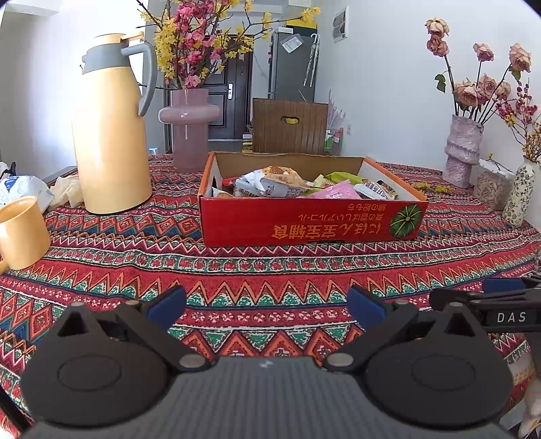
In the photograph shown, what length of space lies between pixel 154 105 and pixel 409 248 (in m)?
3.20

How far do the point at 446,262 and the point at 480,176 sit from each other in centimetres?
49.9

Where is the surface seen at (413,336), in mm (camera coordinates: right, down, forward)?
(56, 43, 78)

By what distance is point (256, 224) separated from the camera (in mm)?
303

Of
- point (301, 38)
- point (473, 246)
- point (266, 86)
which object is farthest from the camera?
point (266, 86)

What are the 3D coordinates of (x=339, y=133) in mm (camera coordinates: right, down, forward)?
(644, -817, 2072)

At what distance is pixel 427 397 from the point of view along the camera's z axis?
3.8 cm

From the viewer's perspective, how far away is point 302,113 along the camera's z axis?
1219 mm

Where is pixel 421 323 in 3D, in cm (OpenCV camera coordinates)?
(5.8, 3.7, 7.6)

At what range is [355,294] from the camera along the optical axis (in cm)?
12.4

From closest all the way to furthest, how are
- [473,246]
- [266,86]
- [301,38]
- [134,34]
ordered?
[134,34] → [473,246] → [301,38] → [266,86]

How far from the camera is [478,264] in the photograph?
0.30m

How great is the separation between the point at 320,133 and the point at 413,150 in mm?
513

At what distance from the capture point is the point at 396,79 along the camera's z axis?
1172 millimetres

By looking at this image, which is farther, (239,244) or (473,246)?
(473,246)

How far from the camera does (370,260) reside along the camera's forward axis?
0.31 meters

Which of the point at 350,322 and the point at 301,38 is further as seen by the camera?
the point at 301,38

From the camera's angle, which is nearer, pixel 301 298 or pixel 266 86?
pixel 301 298

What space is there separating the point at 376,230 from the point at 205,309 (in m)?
0.25

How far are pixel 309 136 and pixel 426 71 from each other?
0.74 meters

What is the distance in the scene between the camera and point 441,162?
36.18 inches

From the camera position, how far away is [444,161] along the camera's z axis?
0.90m

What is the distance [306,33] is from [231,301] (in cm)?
337.6
